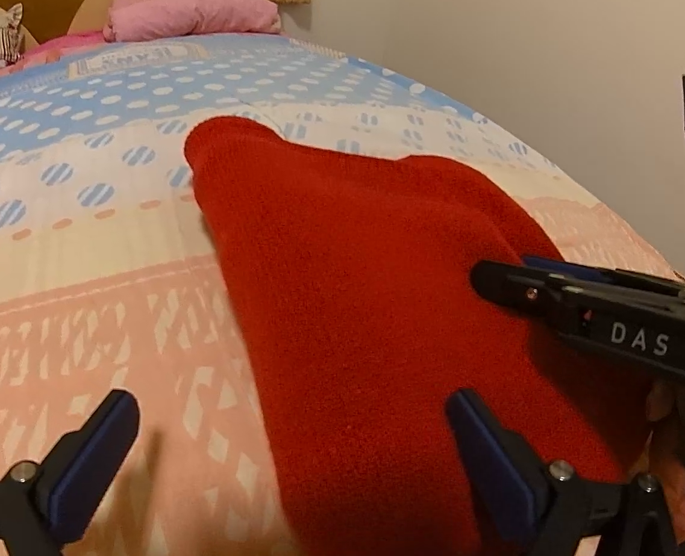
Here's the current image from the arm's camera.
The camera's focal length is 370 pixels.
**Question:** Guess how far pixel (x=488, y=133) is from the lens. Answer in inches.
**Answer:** 20.2 in

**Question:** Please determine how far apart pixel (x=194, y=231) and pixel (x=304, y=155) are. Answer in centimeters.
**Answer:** 8.2 cm

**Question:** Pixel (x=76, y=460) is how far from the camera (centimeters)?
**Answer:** 6.1 cm

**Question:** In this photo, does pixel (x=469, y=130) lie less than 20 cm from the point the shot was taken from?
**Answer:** no

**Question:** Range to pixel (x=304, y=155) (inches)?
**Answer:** 8.4 in

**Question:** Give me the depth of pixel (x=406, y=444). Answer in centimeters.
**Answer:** 9.7 cm

